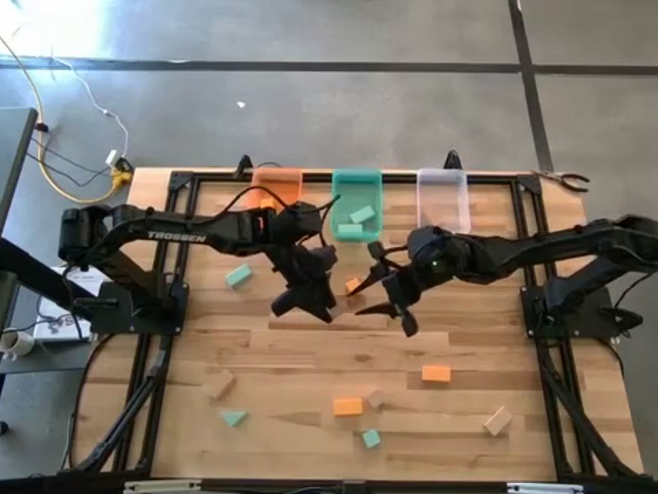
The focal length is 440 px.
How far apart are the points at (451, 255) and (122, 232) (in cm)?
51.7
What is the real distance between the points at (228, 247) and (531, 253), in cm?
50.6
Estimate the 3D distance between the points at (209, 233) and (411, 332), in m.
0.386
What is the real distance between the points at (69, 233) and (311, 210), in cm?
38.6
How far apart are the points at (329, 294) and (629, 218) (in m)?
0.529
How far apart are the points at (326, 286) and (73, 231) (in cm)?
43.8
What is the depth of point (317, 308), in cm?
82.8
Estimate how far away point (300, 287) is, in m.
0.773
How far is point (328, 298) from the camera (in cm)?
85.9
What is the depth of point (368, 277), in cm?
79.4
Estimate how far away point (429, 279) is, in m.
0.761
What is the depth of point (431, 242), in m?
0.695
